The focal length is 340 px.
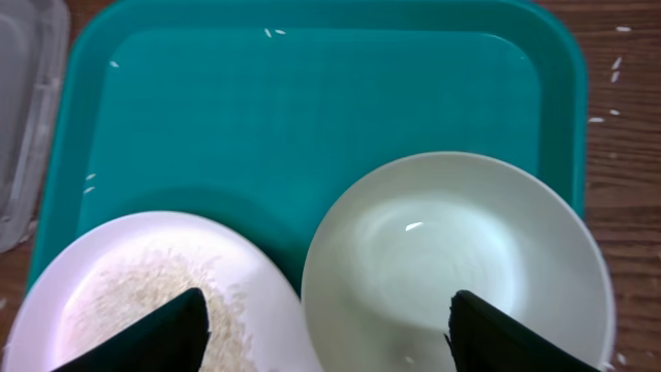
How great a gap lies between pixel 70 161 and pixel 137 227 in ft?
0.243

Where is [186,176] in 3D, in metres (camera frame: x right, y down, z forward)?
(-0.089, -0.005, 0.212)

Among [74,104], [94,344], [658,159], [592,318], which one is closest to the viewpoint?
[592,318]

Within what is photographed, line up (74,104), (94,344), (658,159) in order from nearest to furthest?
1. (658,159)
2. (94,344)
3. (74,104)

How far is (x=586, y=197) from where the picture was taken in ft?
0.583

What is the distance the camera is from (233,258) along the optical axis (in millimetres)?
185

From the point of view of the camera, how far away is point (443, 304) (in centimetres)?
17.7

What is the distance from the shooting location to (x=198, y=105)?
21.6cm

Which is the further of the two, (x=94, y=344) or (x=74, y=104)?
(x=74, y=104)

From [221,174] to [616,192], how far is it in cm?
22.1

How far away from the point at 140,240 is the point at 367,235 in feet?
0.434

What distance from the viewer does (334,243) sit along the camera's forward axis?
0.520 feet

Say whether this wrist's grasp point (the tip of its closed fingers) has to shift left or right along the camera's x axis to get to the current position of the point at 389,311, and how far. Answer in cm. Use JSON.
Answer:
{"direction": "right", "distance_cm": 3.3}

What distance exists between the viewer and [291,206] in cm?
19.9

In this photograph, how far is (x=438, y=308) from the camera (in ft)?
0.582

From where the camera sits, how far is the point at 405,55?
0.199m

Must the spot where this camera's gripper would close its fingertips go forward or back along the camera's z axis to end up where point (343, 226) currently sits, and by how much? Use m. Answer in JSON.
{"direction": "forward", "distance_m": 0.068}

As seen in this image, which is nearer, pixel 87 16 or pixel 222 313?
pixel 222 313

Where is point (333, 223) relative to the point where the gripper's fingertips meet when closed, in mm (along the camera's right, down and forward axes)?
(3, -17, 58)

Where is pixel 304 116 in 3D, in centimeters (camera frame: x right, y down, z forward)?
(-1.4, -4.2, 20.4)

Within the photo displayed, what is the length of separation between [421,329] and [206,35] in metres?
0.223

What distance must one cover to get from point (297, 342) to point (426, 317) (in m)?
0.069

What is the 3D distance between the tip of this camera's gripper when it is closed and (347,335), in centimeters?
7.2

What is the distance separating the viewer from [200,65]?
21.9 cm

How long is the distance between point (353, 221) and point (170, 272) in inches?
4.43

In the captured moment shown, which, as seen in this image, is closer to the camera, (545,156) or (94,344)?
(545,156)

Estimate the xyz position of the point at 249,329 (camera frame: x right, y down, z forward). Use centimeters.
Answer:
(-4.3, 8.0, 18.4)
